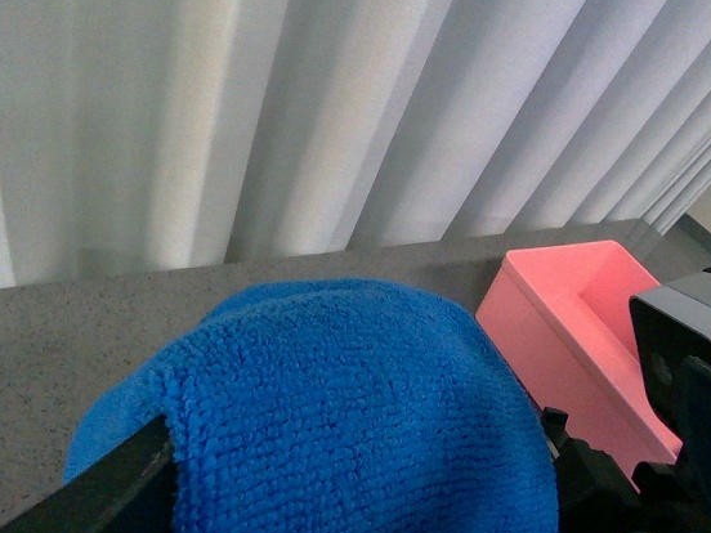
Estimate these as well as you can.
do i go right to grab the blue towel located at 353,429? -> nope
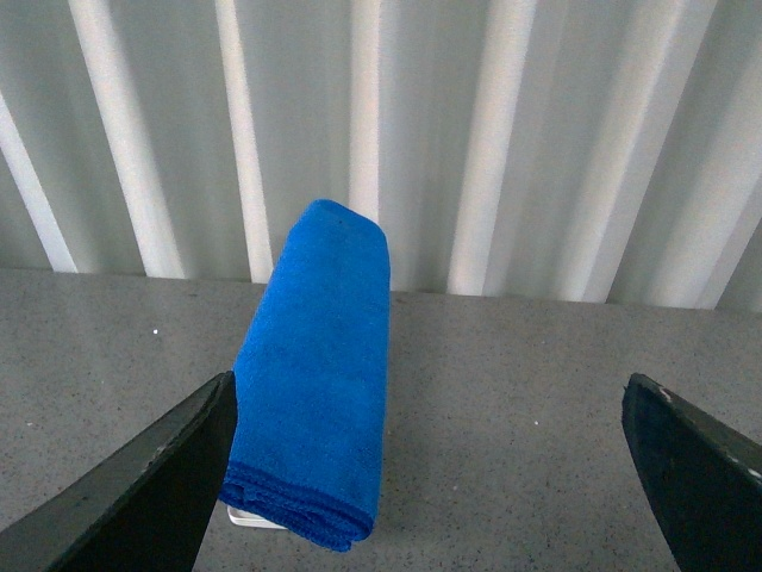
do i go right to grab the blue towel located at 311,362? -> nope
